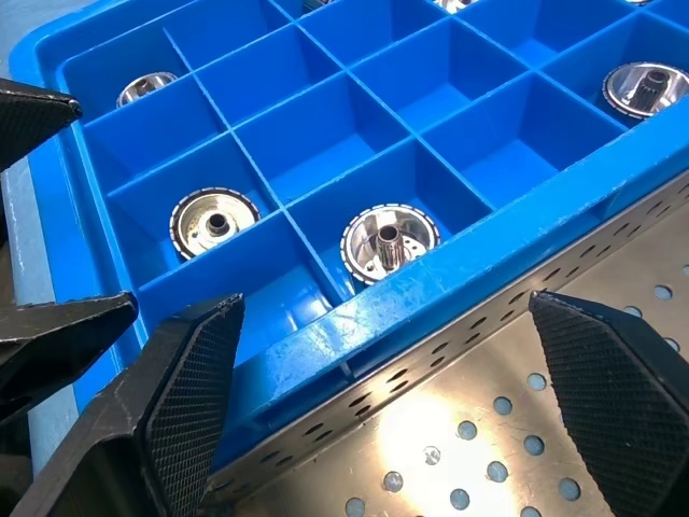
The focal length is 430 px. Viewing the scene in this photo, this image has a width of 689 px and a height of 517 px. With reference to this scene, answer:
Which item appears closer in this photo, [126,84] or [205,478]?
[205,478]

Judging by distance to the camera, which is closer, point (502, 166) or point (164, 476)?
point (164, 476)

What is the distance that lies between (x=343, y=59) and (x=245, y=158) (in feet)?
0.297

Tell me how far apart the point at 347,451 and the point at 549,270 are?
0.307 ft

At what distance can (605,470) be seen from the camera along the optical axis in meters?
0.073

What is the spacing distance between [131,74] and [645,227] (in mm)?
255

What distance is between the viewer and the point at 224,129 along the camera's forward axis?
0.197 m

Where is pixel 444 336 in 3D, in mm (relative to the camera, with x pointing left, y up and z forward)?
(-32, -24, 129)

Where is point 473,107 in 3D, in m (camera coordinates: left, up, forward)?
(-0.052, 0.058, 0.164)

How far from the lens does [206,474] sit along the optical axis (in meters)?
0.076

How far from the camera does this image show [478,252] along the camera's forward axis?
4.29 inches

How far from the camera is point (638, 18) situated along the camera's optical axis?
0.557 feet

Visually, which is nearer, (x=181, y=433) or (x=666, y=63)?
(x=181, y=433)

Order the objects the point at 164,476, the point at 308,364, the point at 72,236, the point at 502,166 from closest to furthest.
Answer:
1. the point at 164,476
2. the point at 308,364
3. the point at 72,236
4. the point at 502,166

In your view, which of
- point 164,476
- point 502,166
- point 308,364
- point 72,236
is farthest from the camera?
point 502,166

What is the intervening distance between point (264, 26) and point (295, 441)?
0.216 meters

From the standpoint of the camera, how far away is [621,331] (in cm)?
7.3

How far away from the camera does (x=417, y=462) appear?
149 mm

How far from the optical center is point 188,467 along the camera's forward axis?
0.068 m

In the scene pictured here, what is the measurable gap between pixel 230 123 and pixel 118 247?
10.6 centimetres

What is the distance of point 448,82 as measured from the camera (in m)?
0.218

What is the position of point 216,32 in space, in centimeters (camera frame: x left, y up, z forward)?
(6.5, 12.0, 22.9)
